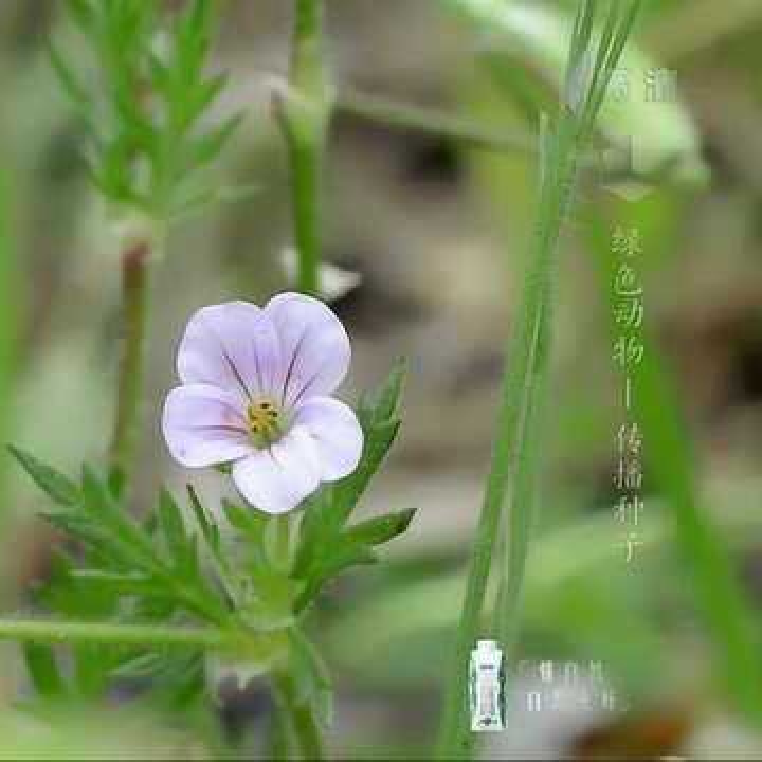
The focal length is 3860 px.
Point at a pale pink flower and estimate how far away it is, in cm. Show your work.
Location: (265, 398)
Edge pixels: (238, 301), (293, 506)
Apparent size = √((293 − 238)² + (506 − 301)²) = 212 px
Actual size ≈ 1.1 cm
Depth = focal length × actual size ÷ apparent size = 3860 × 1.1 ÷ 212 = 20.0 cm
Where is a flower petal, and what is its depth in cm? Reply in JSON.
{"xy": [307, 346], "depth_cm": 19.3}
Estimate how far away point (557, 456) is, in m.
0.271
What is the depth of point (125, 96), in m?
0.210
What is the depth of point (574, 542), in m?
0.255
